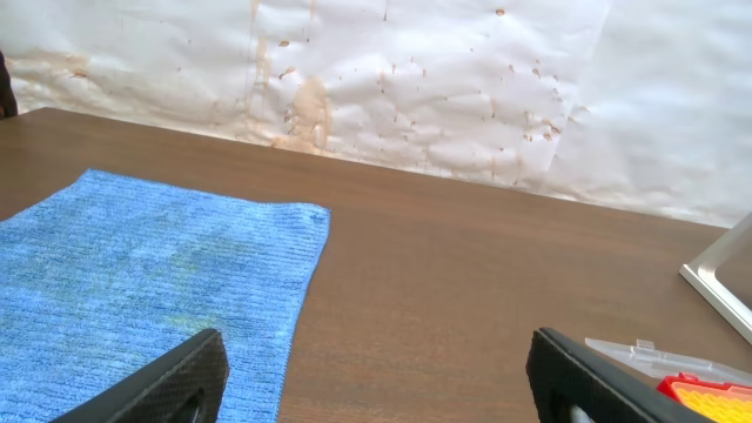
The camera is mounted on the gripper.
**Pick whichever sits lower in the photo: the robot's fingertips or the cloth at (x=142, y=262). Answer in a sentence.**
The robot's fingertips are lower in the photo.

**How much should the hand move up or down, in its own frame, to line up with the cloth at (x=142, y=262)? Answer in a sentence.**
You'd move 121 mm down.

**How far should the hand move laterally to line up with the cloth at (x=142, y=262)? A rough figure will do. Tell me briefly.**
Just about 220 mm left.

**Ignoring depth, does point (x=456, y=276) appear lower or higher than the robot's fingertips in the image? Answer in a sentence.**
In the image, point (x=456, y=276) appears higher than the robot's fingertips.

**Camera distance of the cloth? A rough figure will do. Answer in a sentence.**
It's 346 mm away.

